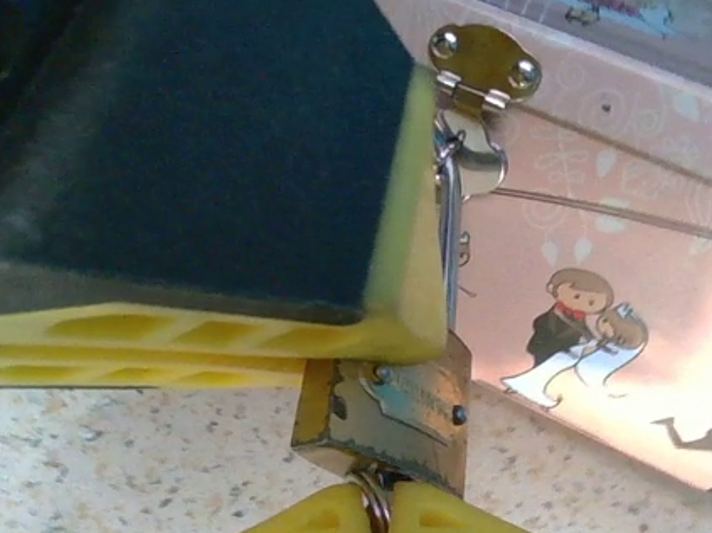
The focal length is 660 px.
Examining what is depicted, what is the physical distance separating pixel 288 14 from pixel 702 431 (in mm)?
144

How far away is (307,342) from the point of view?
75mm

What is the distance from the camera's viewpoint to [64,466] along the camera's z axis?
17.4cm

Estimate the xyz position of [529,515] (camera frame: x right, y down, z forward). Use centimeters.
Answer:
(4.9, 7.0, 18.3)

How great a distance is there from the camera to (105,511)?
16.7 cm

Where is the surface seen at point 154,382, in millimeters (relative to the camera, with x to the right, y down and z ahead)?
(-28, 16, 92)

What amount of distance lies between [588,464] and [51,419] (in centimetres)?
15.6

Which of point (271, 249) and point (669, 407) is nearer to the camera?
point (271, 249)

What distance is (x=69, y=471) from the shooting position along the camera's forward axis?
0.173 meters

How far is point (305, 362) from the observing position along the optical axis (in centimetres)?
9.2

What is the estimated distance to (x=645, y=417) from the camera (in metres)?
0.162

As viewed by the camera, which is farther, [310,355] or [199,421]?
[199,421]

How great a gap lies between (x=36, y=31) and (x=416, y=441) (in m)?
0.069

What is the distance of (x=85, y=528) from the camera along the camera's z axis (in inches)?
6.45

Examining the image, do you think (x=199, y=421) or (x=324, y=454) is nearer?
(x=324, y=454)

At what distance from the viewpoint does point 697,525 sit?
0.616ft

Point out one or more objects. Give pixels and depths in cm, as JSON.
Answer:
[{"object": "key", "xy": [371, 496], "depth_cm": 8.6}, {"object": "small brass padlock", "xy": [384, 411], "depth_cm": 9.1}]
